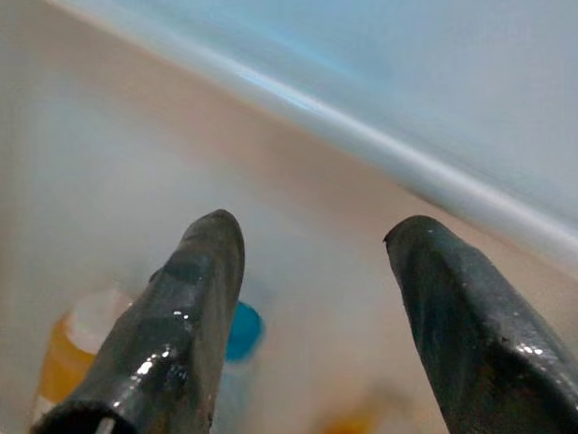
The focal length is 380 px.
Question: Looking at this photo, what's the depth of the point at column 415, row 222 (centimeters)?
Answer: 9cm.

Question: Work out how far the point at column 440, row 305 is from the camera's viewpoint. Give it in centimeters.
Answer: 7cm.

Question: Of the point at column 418, row 284 and the point at column 493, row 300, which lies nearer to the camera?
Answer: The point at column 493, row 300.

Question: Quick check: how far is the point at column 493, row 300 from the point at column 440, row 305 (centimeters)?
Answer: 1cm.

